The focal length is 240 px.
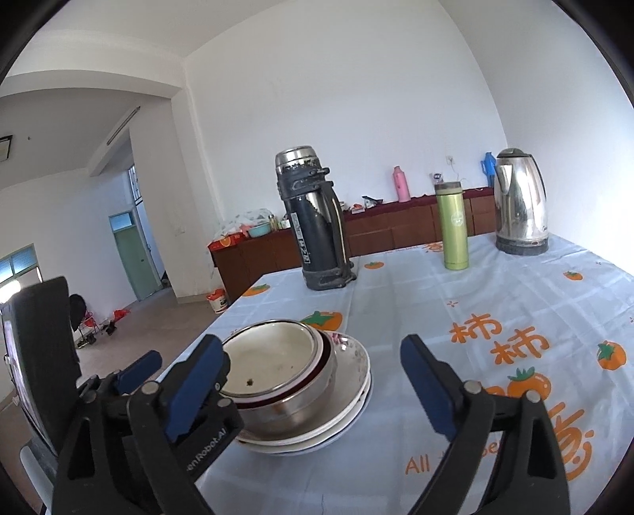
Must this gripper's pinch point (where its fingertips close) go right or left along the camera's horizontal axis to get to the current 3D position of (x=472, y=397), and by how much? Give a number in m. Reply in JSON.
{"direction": "right", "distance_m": 0.055}

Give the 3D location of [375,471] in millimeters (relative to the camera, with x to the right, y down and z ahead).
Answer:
(55, 168, 147)

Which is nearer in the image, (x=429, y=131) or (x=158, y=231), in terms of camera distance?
(x=429, y=131)

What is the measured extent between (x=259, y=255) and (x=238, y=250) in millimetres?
261

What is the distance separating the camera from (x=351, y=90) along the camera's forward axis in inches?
79.97

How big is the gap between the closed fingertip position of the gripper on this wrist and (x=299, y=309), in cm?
37.4

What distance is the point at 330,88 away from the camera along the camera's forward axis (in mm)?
2079

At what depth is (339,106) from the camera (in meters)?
2.139

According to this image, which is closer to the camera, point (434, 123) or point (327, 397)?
point (327, 397)

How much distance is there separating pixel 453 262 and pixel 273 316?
0.402m

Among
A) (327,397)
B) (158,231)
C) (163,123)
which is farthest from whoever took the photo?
(158,231)

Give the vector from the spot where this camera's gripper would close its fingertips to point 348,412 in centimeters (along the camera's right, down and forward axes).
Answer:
(3.1, 8.1, 4.8)

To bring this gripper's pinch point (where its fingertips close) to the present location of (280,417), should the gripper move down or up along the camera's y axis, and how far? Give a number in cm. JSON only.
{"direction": "down", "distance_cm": 7.2}

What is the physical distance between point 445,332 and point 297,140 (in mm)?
2623

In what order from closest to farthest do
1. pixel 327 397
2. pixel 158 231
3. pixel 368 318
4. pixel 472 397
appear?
pixel 472 397, pixel 327 397, pixel 368 318, pixel 158 231

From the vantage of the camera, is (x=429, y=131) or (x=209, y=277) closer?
(x=429, y=131)

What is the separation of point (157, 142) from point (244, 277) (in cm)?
265.5

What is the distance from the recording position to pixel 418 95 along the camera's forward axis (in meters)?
1.852

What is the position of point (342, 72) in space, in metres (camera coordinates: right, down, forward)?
(0.357, -2.166, 1.966)

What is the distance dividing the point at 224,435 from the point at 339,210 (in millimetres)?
475

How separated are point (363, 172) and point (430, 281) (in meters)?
2.189

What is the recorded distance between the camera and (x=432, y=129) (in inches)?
76.99

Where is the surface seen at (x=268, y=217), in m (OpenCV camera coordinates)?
(-0.461, -0.611, 2.671)

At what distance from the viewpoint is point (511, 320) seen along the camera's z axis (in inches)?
9.82

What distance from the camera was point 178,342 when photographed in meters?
2.362

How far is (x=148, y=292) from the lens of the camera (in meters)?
5.295

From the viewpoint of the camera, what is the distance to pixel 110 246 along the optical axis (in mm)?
4237
